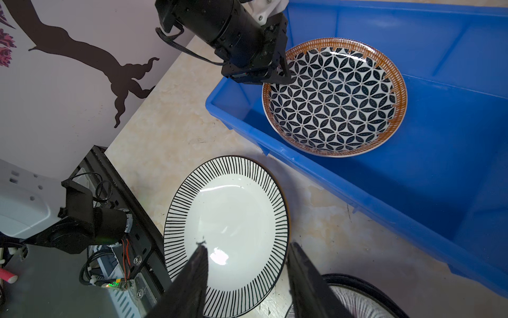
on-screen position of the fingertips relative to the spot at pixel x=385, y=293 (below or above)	above
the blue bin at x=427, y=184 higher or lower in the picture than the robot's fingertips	higher
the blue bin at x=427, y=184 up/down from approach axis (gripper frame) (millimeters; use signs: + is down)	+50
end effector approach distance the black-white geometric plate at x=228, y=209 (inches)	7.0
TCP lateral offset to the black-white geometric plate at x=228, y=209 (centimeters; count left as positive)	+2.9
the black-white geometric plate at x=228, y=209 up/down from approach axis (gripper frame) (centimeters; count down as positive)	+14.1
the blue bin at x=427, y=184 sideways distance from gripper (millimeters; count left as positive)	-232
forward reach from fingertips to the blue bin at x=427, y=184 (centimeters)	11.8
